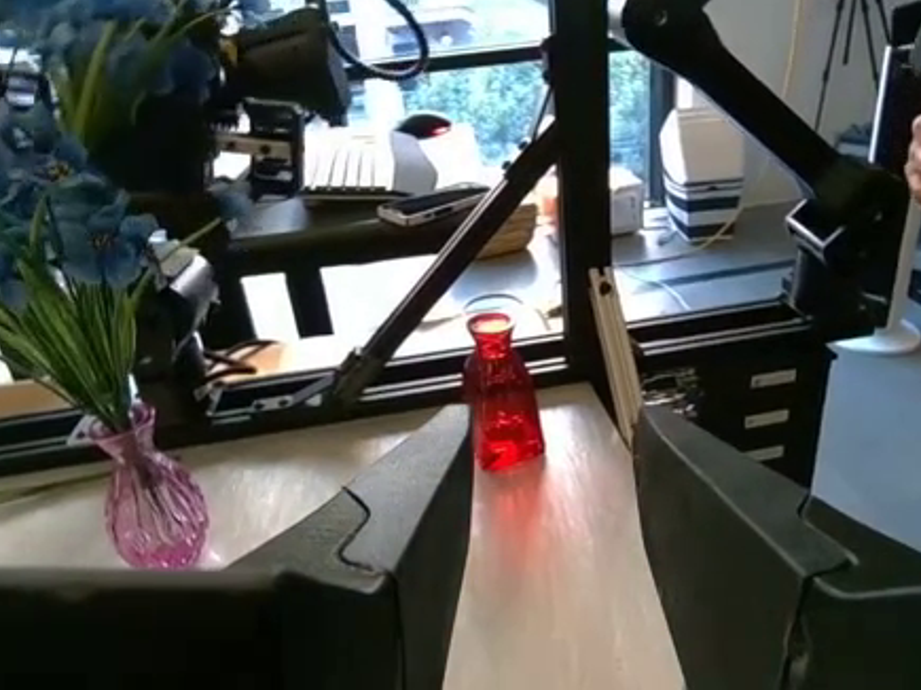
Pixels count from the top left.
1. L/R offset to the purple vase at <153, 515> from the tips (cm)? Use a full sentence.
Laterally, the purple vase at <153, 515> lies away from the gripper tips by 22.8 centimeters to the left.
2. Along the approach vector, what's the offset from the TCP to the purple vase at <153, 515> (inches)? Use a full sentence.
Looking down the gripper's axis, the fingertips are behind the purple vase at <153, 515> by 10.4 inches.
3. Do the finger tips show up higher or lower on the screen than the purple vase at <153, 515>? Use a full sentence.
In the shot, the finger tips appear higher than the purple vase at <153, 515>.
